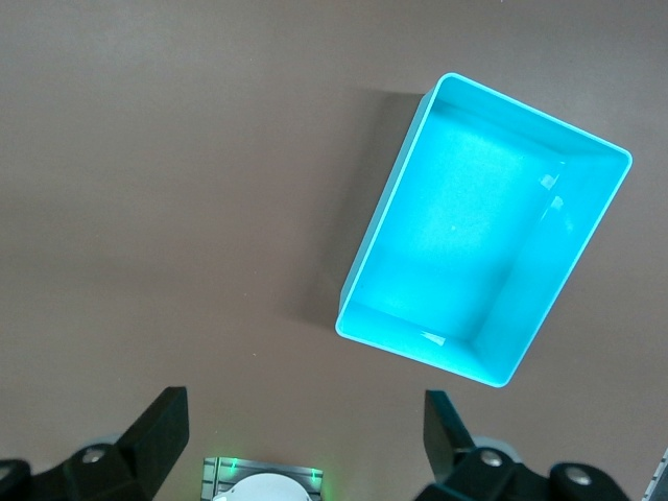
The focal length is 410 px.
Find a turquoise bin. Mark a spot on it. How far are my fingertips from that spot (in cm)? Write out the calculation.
Where the fingertips would meet: at (309, 399), depth ~ 16.4 cm
Turquoise bin: at (497, 195), depth ~ 55.0 cm
Ahead = object depth - fingertip depth = 55.0 - 16.4 = 38.6 cm
Right of the fingertips ~ 23.0 cm
Down from the fingertips ~ -13.7 cm
Distance = sqrt(ahead**2 + right**2 + down**2) = sqrt(38.6**2 + 23.0**2 + (-13.7)**2) = 47.0 cm
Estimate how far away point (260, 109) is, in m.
0.51
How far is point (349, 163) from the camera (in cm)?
53.4
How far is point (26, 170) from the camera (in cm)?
52.1
